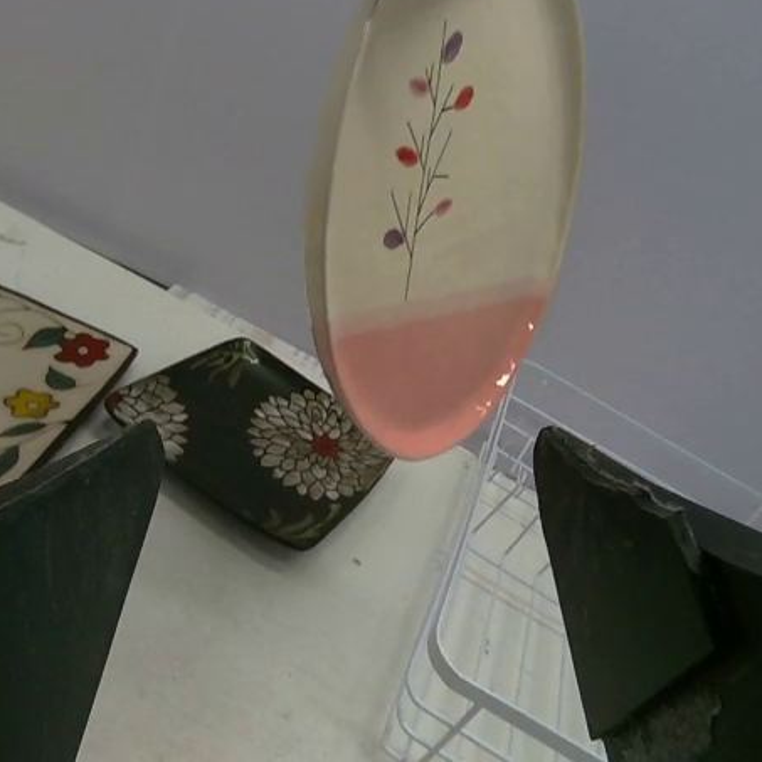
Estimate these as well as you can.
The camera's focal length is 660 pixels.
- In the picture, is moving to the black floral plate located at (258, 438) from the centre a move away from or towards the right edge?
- Away from.
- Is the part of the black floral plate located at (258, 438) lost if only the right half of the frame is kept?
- Yes.
